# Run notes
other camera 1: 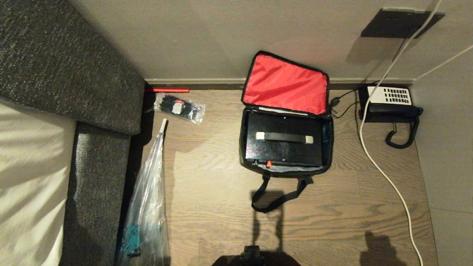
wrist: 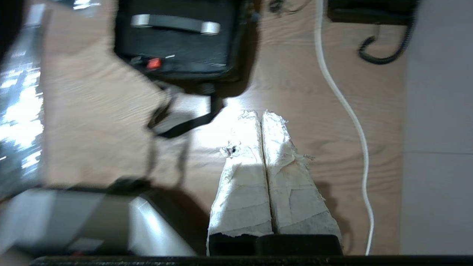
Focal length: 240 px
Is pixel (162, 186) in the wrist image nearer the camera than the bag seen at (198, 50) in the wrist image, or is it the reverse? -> The bag seen at (198, 50) in the wrist image
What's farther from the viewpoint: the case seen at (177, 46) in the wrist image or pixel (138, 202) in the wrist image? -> The case seen at (177, 46) in the wrist image
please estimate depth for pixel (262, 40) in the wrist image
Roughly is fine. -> 699 mm
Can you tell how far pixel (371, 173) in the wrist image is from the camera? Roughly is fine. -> 640 mm
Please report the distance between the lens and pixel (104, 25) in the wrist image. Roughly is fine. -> 742 mm
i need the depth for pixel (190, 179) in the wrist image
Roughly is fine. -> 689 mm
